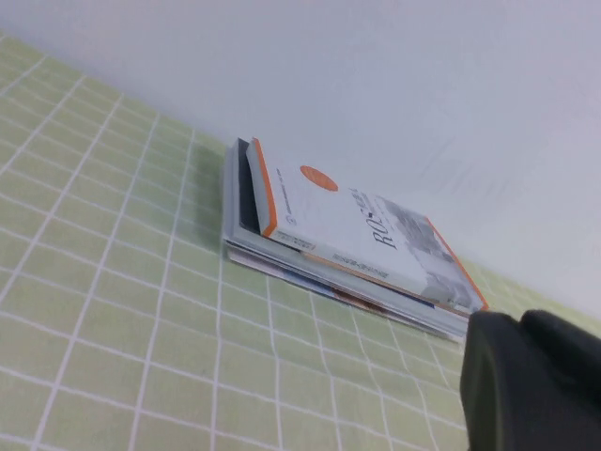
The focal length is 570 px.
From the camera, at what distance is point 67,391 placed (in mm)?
321

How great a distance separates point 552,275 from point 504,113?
0.312 metres

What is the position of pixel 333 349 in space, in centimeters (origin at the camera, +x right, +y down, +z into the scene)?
(3.4, 10.0, 49.0)

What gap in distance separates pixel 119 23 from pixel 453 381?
0.551 meters

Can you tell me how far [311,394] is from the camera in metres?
0.424

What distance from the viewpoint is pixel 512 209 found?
0.860 meters

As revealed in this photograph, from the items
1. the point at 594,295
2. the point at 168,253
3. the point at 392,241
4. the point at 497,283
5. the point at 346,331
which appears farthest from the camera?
the point at 594,295

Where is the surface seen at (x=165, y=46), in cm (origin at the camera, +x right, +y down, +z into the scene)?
(-15.8, -22.9, 70.3)

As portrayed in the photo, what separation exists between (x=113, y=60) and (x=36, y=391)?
1.653ft

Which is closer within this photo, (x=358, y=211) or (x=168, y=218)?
(x=168, y=218)

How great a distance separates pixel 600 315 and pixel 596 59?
1.474 feet

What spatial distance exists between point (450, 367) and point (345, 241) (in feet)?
0.551

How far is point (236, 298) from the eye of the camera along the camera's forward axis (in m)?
0.477

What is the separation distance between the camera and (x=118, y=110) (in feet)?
2.202

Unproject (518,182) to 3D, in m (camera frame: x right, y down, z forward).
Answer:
(0.327, -0.073, 0.835)

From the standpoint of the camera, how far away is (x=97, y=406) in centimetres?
32.4

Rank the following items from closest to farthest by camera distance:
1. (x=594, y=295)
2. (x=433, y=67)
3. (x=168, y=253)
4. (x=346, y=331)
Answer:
(x=168, y=253) < (x=346, y=331) < (x=433, y=67) < (x=594, y=295)

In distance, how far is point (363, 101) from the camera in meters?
0.753

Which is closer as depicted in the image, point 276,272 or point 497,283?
point 276,272

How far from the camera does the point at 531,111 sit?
0.773m

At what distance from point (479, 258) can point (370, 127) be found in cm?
29.1

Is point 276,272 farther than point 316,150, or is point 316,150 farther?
point 316,150

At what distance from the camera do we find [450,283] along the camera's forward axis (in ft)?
1.940
